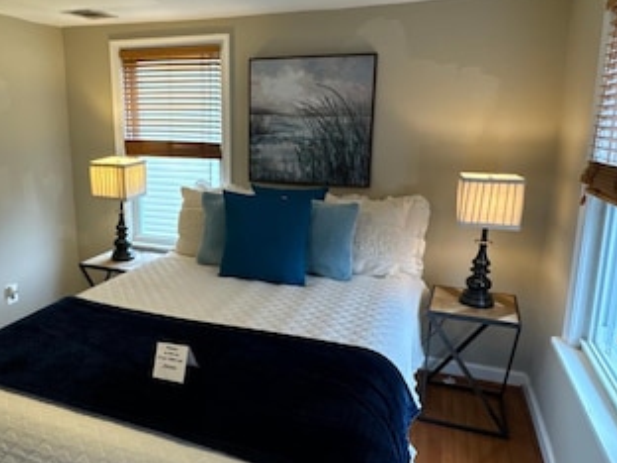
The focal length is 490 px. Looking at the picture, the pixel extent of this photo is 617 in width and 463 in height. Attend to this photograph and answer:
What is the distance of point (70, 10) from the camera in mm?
2749

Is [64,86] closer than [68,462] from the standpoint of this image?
No

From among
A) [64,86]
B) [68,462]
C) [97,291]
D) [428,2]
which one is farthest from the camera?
[64,86]

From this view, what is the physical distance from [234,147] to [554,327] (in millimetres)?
2045

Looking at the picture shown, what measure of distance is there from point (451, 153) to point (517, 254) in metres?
0.68

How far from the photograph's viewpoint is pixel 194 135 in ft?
10.9

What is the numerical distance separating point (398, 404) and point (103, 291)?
145 centimetres

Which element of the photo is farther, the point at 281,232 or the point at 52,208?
the point at 52,208

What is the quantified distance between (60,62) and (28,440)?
9.40 feet

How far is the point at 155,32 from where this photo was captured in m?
3.20

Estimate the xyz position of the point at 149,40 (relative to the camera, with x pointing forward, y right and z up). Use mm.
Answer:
(3203, -1113, 1315)

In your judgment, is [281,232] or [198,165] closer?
[281,232]

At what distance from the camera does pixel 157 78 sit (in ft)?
10.8

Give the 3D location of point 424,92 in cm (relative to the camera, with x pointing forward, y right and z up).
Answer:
(290, 61, 79)

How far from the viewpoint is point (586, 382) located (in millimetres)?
2088

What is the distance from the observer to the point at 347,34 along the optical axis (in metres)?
2.93

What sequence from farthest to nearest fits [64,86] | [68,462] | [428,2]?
[64,86], [428,2], [68,462]

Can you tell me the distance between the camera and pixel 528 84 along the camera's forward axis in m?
2.79

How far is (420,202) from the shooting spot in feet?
9.39

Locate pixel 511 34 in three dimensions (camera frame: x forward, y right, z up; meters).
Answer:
(2.76, 1.02, 1.03)

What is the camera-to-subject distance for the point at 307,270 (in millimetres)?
2631

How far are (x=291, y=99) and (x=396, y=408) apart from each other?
1965 mm

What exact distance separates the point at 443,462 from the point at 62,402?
5.96 ft
